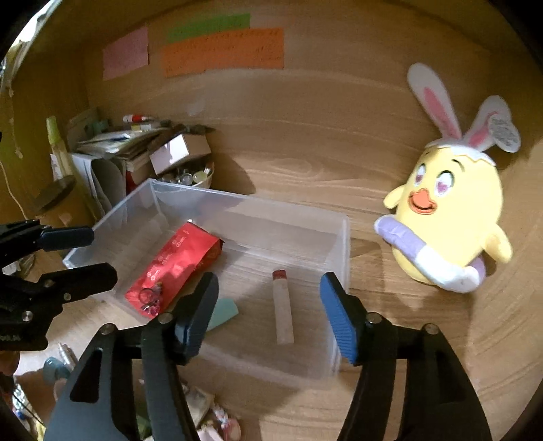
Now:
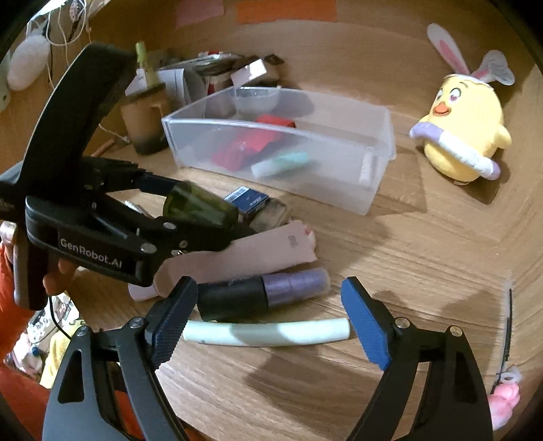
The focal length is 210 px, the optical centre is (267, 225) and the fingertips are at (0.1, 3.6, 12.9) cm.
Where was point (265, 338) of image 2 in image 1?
out of view
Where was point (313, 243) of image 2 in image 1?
[236, 438]
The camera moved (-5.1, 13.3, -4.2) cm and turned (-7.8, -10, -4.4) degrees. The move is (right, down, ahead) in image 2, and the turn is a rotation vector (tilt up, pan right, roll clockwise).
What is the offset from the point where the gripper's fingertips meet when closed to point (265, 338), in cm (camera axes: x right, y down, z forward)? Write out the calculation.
In image 1: out of view, so can't triangulate
Depth ≈ 11.5 cm
Right of the camera ≈ -0.1 cm
Down from the camera ≈ 6.9 cm
From the fingertips = (right, down, depth) - fingertips = (-0.1, 6.9, 11.5) - (0.1, 3.6, 12.9) = (-0.2, 3.3, -1.4) cm
Would the fingertips close on that exact spot? no
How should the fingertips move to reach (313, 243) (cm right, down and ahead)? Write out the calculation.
In image 1: (236, 438)
Lens distortion: too large to triangulate
Depth ≈ 15.9 cm
Right of the camera = (x - centre x) × depth / focal length = (313 - 267) × 15.9 / 210 = 3.5 cm
Down from the camera = (y - centre y) × depth / focal length = (243 - 225) × 15.9 / 210 = 1.4 cm
From the fingertips = (right, down, depth) - fingertips = (3.5, 1.4, 15.9) - (0.1, 3.6, 12.9) = (3.4, -2.2, 3.0) cm
Would the fingertips close on that exact spot? no
